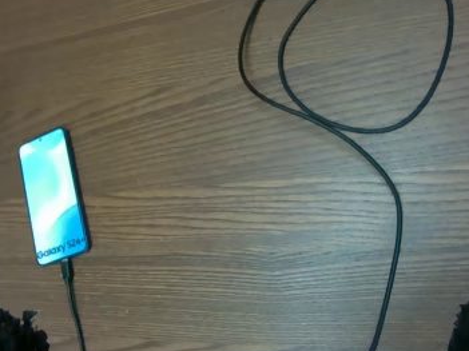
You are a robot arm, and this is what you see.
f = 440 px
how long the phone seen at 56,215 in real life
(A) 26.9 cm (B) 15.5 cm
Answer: (B) 15.5 cm
